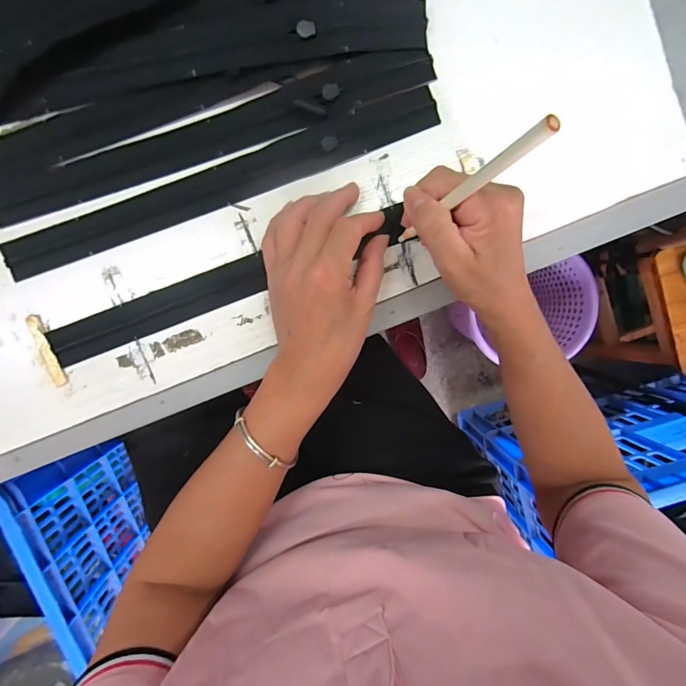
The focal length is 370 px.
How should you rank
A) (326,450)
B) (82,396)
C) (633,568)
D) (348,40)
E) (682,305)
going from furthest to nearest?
(682,305), (326,450), (82,396), (348,40), (633,568)

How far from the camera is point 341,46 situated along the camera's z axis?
10.67 inches

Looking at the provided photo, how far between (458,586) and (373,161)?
303 millimetres

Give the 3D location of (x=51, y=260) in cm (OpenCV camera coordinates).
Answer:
(-22.7, -6.4, 29.0)

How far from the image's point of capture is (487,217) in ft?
0.76

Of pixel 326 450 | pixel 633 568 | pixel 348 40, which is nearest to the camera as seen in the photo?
pixel 633 568

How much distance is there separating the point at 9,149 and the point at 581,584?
1.569 ft

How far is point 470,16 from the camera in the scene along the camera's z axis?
285mm

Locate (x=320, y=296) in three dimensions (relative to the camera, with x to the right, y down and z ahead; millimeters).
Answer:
(-14, -30, 239)

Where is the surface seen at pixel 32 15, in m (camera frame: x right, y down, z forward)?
(-0.217, -0.229, 0.260)

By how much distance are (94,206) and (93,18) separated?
0.406 ft

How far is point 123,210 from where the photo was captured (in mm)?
291

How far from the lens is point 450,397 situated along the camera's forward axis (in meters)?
1.07

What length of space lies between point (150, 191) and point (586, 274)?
0.83 metres

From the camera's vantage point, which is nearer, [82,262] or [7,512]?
[82,262]

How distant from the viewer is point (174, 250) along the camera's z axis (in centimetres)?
29.7

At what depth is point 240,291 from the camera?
30.2cm

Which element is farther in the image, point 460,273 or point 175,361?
point 175,361

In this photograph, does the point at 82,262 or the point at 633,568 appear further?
the point at 82,262

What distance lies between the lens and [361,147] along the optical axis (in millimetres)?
291

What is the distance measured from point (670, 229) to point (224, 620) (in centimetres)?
80.5

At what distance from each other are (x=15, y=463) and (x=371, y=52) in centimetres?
43.9

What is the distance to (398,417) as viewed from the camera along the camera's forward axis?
42.8cm
